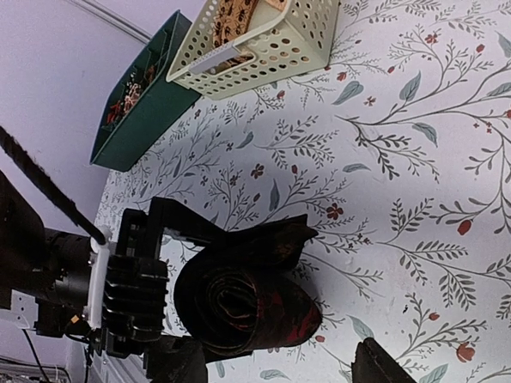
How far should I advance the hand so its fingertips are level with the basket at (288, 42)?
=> About 231 mm, forward only.
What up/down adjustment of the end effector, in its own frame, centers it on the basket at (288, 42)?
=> Move the gripper 120 mm up.
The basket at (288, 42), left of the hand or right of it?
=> right
